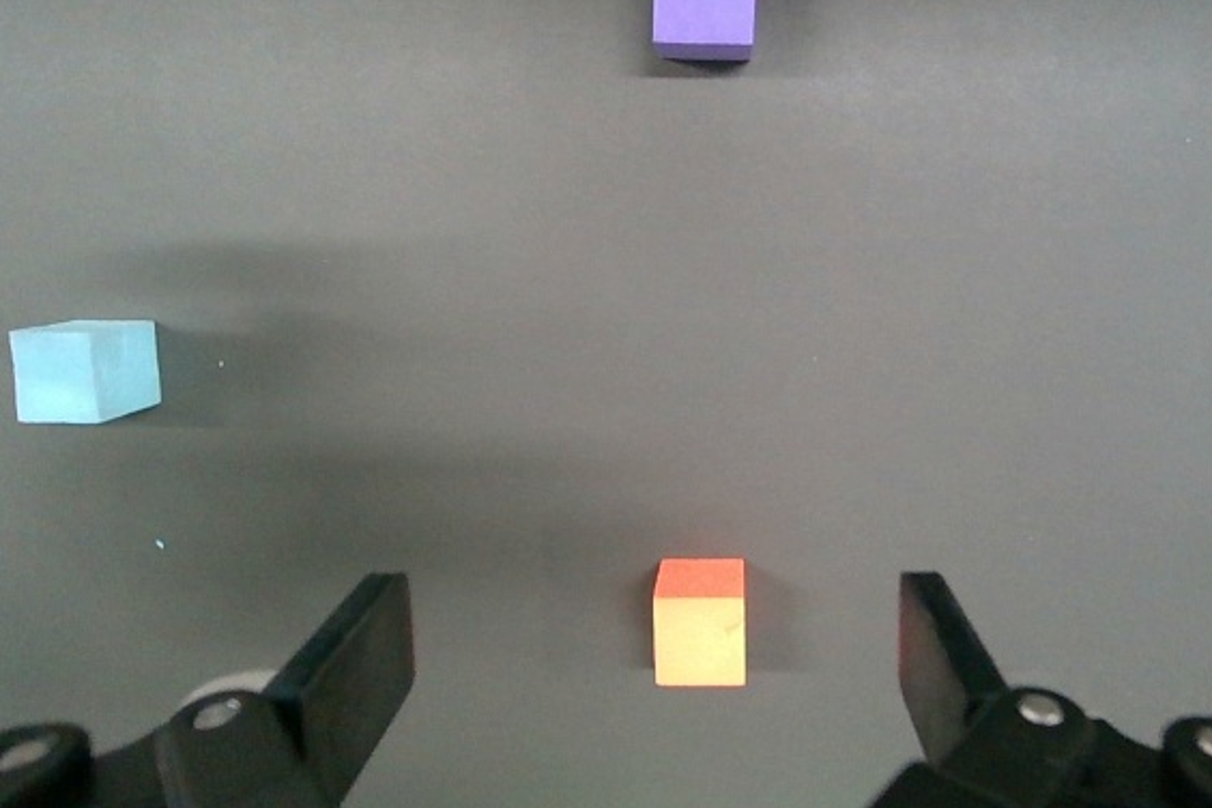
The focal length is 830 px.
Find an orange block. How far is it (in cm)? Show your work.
Position in the image: (703, 622)
Edges: (699, 559), (699, 686)
Apparent span = 686 − 559 = 127 px
Actual span ≈ 8.3 cm
Depth = focal length × actual span / apparent span = 830 × 8.3 / 127 = 54.2 cm
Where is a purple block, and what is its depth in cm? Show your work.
Position in the image: (708, 1)
Edges: (654, 1), (755, 3)
Apparent span = √((755 − 654)² + (3 − 1)²) = 101 px
Actual span ≈ 6.1 cm
Depth = focal length × actual span / apparent span = 830 × 6.1 / 101 = 50.1 cm
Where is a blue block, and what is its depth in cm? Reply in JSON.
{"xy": [84, 370], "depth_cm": 55.4}
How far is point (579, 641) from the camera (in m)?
0.617
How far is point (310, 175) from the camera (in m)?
0.585
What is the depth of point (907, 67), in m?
0.557
